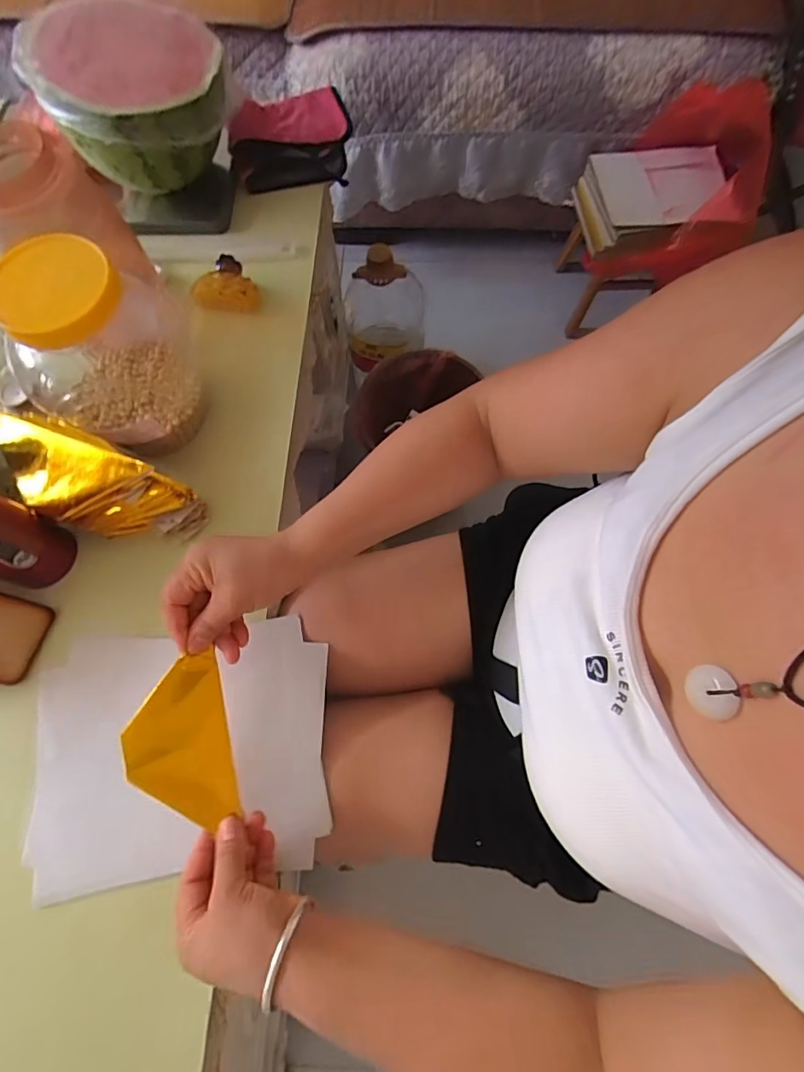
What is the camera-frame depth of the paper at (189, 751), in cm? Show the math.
Edge pixels: (181, 656), (210, 831)
Actual span across the line of sight ≈ 14.1 cm
Span in pixels = √((210 - 181)² + (831 - 656)²) = 177 px
Focal length ≈ 500 px
Distance = focal length · actual span / span in pixels = 500 · 14.1 / 177 = 39.8 cm
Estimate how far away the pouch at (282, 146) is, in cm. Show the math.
Edge pixels: (228, 135), (351, 135)
Actual span across the line of sight ≈ 16.8 cm
Span in pixels = 351 - 228 = 123 px
Distance = focal length · actual span / span in pixels = 500 · 16.8 / 123 = 68.3 cm
